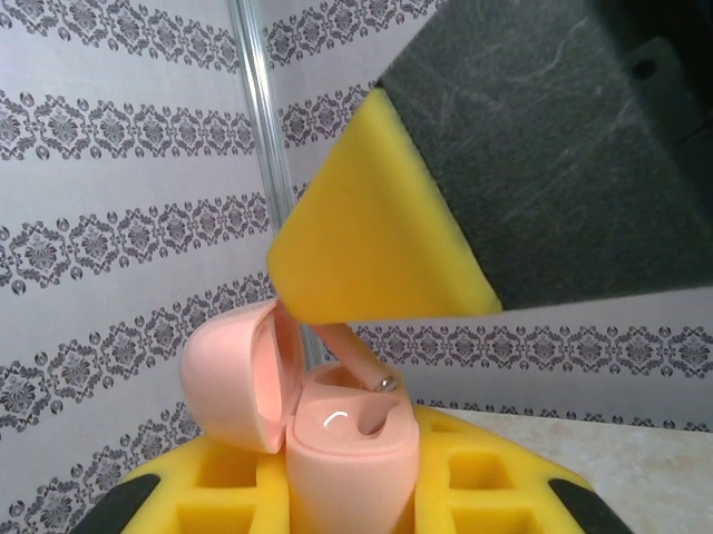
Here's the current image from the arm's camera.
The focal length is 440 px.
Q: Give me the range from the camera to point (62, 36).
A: 49.6 centimetres
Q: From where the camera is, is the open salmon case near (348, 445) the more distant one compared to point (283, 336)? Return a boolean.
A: False
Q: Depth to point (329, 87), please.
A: 70.9 centimetres
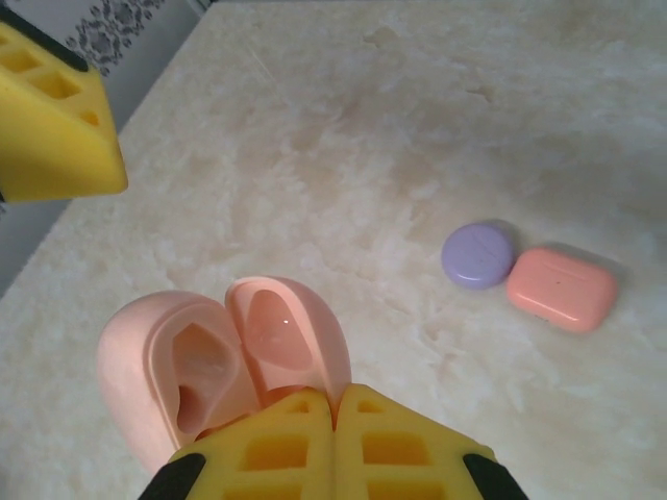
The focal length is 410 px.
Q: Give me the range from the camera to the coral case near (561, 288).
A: 25.3 centimetres
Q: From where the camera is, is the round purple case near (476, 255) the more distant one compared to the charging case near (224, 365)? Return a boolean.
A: True
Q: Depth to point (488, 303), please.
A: 28.9 centimetres
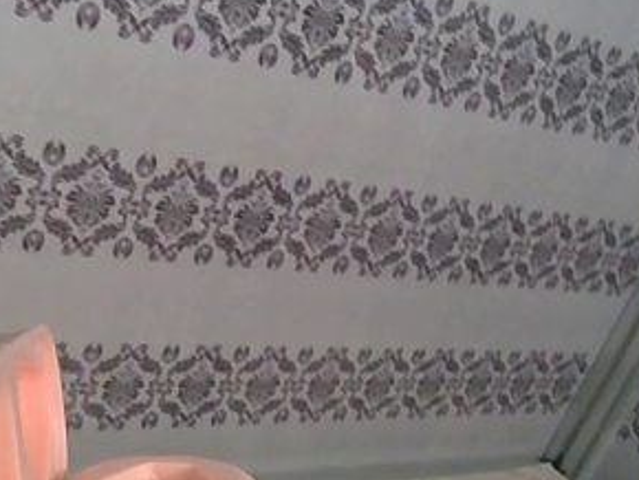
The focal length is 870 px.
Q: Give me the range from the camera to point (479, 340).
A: 77.9 centimetres
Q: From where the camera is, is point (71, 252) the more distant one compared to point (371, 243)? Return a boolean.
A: False
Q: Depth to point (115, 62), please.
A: 47.6 centimetres
